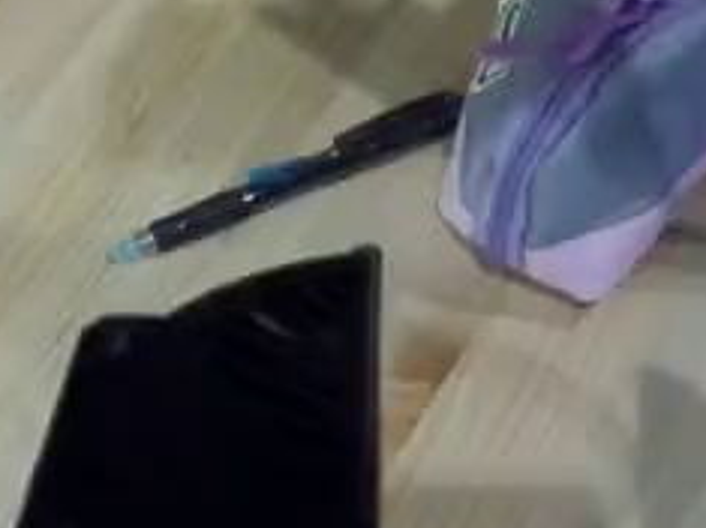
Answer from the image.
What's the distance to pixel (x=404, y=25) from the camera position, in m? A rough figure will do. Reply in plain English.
From the lens, pixel (x=404, y=25) is about 0.42 m away.

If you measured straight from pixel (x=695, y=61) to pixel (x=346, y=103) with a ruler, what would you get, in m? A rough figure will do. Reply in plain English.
Between pixel (x=695, y=61) and pixel (x=346, y=103), the distance is 0.13 m.

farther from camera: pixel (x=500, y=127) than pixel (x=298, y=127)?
no

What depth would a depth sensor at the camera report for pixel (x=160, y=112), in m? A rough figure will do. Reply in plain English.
Pixel (x=160, y=112) sits 0.41 m from the camera.

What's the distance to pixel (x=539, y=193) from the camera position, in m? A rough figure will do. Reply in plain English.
Relative to the camera, pixel (x=539, y=193) sits at a depth of 0.33 m.

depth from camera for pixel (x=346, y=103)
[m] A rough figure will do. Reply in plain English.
The photo places pixel (x=346, y=103) at a depth of 0.41 m.

